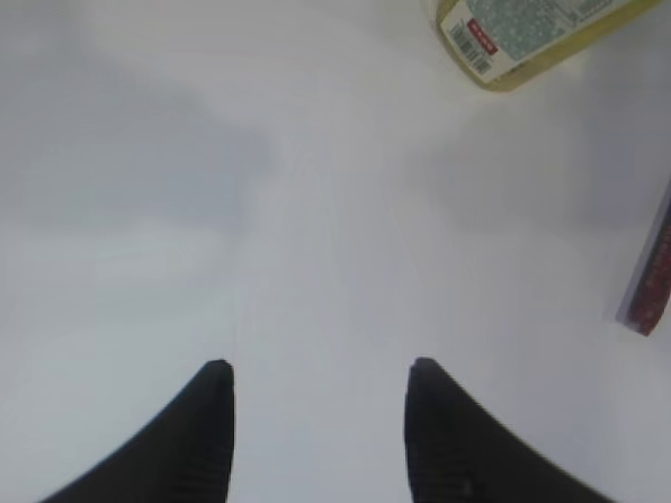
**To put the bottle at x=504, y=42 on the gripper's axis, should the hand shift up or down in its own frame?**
Move up.

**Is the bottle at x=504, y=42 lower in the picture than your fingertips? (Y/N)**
N.

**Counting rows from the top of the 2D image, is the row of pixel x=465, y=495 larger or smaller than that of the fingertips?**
The row number is larger for pixel x=465, y=495.

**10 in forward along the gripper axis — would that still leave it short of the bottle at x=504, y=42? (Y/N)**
N

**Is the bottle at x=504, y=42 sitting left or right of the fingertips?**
Right, as far as I can tell.

